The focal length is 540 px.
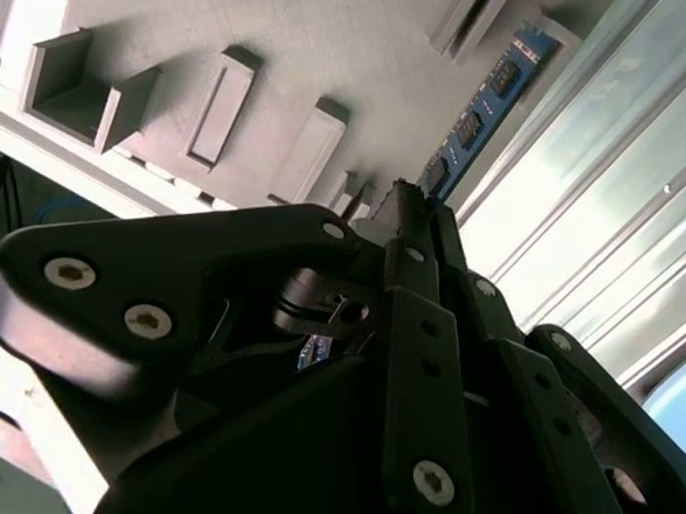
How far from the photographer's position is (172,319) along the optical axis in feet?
0.26

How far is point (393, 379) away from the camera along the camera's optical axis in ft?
0.26

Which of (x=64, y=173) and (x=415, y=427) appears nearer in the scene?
(x=415, y=427)

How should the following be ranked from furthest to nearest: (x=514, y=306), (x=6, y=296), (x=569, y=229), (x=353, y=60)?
1. (x=514, y=306)
2. (x=569, y=229)
3. (x=353, y=60)
4. (x=6, y=296)

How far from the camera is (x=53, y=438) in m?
0.07

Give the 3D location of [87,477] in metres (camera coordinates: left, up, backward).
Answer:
(0.031, -0.027, -0.068)

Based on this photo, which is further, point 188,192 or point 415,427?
point 188,192

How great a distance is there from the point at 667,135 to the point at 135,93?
0.827ft

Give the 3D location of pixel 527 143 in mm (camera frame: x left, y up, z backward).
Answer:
(-92, 57, -265)

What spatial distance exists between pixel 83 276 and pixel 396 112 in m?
0.20

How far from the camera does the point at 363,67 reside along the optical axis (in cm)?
24.9

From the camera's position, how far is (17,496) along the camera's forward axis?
5.384 ft

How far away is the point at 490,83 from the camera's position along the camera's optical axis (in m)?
0.15

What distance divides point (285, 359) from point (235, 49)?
18.7cm

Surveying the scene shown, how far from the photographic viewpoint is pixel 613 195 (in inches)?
10.77

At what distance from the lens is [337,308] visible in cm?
11.4

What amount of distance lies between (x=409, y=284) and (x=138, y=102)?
0.20 metres

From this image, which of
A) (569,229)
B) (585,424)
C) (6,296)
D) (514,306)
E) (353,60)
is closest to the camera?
(6,296)

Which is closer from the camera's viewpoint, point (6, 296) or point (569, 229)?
point (6, 296)

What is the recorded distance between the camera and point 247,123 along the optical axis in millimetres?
268

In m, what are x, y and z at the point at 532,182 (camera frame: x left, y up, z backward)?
(-0.098, 0.039, -0.274)

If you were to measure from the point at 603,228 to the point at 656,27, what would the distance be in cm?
10.1

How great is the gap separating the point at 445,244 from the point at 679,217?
203 millimetres
